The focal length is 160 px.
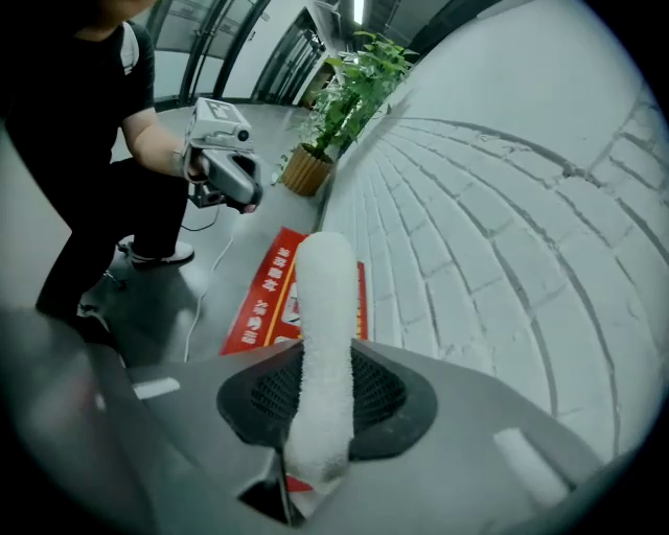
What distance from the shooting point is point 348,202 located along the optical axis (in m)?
0.861

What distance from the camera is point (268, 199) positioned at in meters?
1.191

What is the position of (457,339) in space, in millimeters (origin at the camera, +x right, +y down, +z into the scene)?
(155, 98, 156)

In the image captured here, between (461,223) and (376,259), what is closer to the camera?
(461,223)

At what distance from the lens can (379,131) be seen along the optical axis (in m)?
1.031

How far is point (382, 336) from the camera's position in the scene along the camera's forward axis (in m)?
0.267

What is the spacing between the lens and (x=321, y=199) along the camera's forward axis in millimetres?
1613

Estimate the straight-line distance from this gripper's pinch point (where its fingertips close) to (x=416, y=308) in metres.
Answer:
0.194

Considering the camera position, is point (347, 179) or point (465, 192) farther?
point (347, 179)

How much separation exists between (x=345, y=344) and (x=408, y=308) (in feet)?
0.624

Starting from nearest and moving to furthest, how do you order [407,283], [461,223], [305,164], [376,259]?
1. [461,223]
2. [407,283]
3. [376,259]
4. [305,164]

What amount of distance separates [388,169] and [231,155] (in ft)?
2.033

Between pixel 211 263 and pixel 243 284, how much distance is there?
0.648 ft

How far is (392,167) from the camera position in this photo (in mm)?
572

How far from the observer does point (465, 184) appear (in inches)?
9.07

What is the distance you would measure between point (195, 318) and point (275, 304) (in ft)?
2.039

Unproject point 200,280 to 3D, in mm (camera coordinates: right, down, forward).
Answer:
(-622, 91, 608)

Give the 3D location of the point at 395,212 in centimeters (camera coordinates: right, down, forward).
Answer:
(17.8, -13.9, 42.2)

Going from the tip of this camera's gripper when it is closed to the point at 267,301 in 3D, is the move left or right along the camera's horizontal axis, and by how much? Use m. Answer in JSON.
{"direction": "left", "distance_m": 0.077}

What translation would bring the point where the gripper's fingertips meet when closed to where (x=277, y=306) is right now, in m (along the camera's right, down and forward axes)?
(-0.064, 0.005, 0.084)

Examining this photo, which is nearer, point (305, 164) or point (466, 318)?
point (466, 318)

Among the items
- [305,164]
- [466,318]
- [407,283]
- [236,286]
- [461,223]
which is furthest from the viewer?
[305,164]

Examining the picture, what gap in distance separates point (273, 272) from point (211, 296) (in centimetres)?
62.2

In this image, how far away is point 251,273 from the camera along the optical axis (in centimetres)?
77.9

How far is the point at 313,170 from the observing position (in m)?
1.303

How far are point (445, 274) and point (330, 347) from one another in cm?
21.2

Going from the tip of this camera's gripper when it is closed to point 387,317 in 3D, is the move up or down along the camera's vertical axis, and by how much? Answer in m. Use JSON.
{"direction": "down", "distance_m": 0.053}
